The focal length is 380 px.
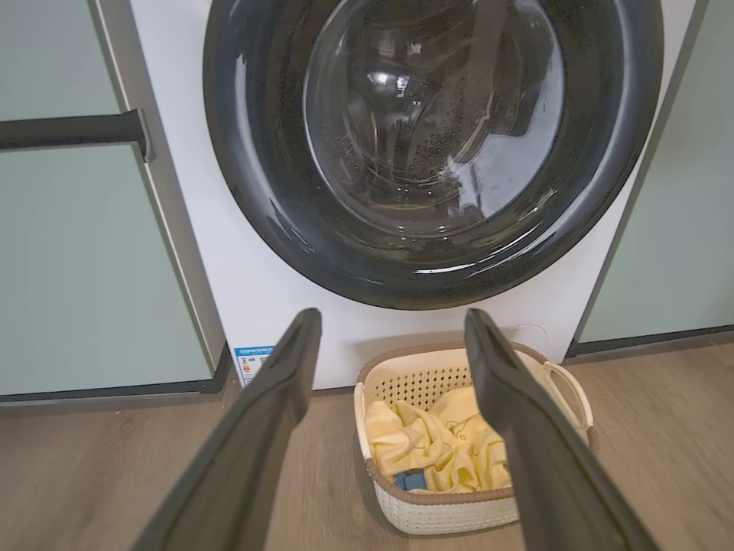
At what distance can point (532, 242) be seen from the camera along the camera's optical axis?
0.485 metres

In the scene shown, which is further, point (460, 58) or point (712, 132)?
point (712, 132)

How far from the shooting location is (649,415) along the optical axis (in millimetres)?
638

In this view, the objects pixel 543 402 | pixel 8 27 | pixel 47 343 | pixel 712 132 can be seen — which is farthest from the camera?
pixel 47 343

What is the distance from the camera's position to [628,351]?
2.520ft

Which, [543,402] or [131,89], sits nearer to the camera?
[543,402]

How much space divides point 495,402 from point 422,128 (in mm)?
425

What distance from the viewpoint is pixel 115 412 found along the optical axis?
2.294 feet

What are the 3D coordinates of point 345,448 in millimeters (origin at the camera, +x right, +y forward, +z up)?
(-33, 612, -275)

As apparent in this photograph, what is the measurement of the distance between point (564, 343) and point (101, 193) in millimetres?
742

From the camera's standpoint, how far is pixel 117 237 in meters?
0.477

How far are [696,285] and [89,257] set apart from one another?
95.3 cm

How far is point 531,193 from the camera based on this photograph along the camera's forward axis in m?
0.466

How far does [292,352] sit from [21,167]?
50.5 cm

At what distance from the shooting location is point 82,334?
0.559 metres

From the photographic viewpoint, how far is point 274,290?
0.546m

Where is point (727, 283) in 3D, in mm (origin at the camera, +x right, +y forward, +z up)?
(669, 633, -16)
